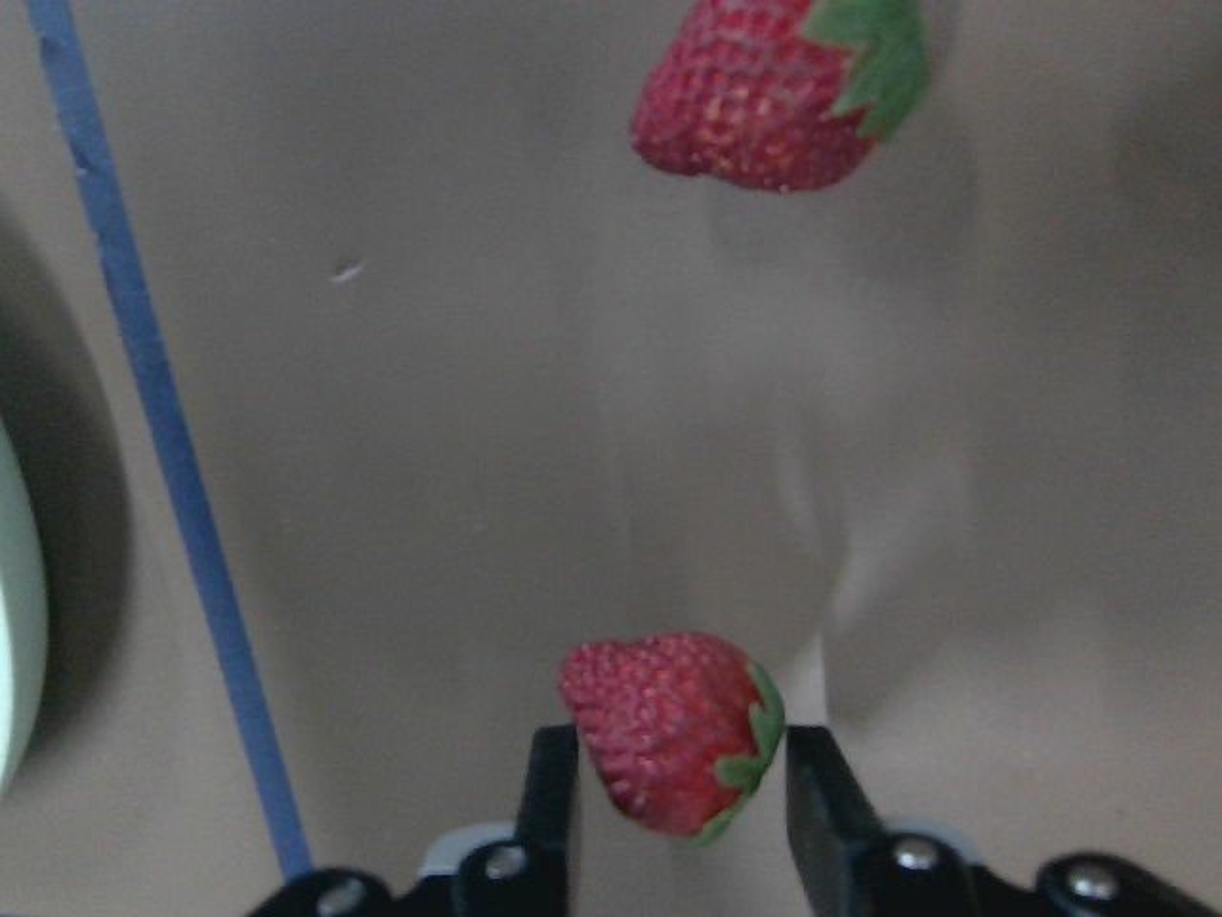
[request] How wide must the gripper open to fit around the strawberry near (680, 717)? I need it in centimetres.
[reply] ~3.1 cm
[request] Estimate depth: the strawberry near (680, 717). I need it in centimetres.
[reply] ~14.0 cm
